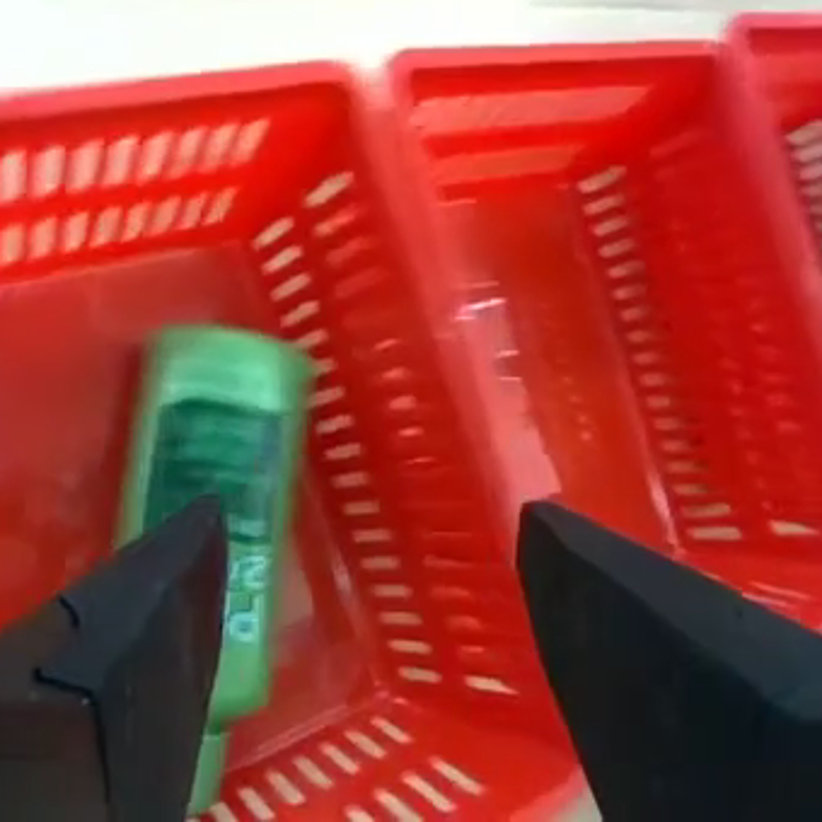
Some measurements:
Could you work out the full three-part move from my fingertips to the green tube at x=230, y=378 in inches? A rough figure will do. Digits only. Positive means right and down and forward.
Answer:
(-1, 0, 2)
